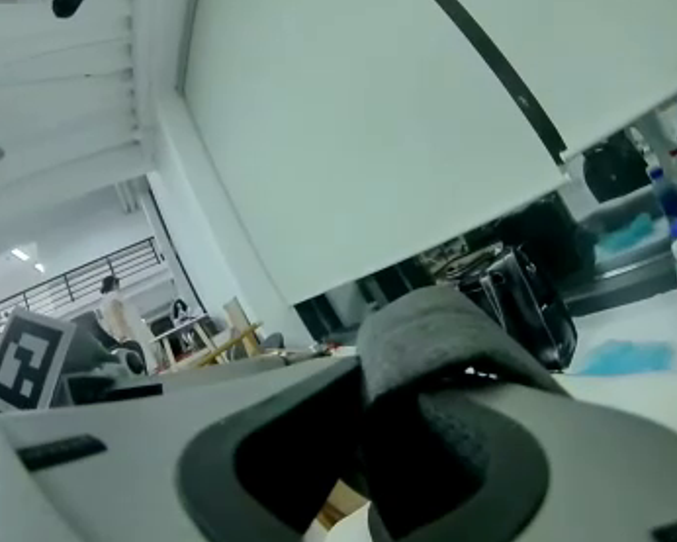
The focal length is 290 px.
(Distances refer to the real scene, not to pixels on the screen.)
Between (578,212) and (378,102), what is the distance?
0.798 meters

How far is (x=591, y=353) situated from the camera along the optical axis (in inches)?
19.84

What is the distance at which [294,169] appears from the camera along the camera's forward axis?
45.01 inches

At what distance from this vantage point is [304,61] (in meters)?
0.815

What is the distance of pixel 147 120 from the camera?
2156 millimetres

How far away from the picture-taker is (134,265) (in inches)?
198.36

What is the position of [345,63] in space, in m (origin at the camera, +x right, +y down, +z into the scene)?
(0.009, -0.581, 0.702)

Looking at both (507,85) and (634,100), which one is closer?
(634,100)

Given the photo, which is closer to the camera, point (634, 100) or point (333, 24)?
point (634, 100)

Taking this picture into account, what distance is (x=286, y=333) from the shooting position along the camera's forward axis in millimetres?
1911

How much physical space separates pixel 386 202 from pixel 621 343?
690mm

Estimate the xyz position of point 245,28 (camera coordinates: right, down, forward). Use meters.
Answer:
(-0.424, -0.997, 0.965)

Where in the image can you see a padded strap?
(429, 349)

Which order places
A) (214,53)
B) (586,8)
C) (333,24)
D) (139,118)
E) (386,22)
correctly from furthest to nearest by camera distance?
(139,118) > (214,53) > (333,24) > (386,22) > (586,8)

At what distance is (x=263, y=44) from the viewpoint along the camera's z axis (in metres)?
0.928

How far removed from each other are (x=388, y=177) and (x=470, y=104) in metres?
0.320

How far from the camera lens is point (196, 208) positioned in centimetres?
189.9

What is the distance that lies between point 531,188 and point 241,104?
1308 mm
